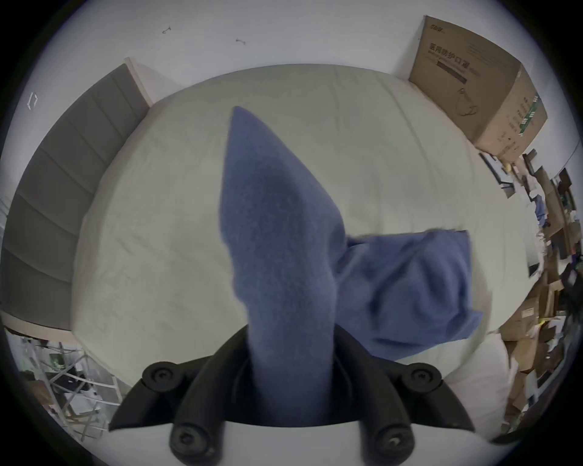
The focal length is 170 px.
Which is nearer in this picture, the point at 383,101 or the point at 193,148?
the point at 193,148

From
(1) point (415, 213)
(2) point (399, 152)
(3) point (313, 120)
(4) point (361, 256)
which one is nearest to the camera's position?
(4) point (361, 256)

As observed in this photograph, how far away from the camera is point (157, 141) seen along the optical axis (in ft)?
1.238

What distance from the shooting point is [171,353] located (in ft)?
0.598

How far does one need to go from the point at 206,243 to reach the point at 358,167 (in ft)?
0.959

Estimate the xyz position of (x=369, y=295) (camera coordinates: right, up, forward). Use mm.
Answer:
(94, -75, 186)

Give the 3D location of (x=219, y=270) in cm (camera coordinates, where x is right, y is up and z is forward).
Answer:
(-10.4, -5.3, 23.1)

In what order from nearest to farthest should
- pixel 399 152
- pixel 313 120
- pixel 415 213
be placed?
pixel 415 213 → pixel 399 152 → pixel 313 120

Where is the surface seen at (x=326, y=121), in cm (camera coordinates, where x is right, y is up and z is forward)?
(8.1, 26.5, 34.6)

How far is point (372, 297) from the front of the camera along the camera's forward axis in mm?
185

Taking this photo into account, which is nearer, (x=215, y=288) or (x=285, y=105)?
(x=215, y=288)

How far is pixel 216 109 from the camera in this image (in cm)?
40.6

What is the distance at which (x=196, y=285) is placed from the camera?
0.223 m

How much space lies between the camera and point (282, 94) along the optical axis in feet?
1.354

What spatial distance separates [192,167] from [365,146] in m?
0.366

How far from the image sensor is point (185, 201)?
279mm

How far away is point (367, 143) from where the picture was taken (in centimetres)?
31.4

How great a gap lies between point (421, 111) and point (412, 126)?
20.2 cm

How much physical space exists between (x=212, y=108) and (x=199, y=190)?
347mm

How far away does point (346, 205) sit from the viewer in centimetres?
26.0

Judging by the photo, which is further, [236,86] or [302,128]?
[236,86]

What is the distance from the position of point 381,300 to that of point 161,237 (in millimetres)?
358

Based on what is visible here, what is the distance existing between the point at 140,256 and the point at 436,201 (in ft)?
1.910
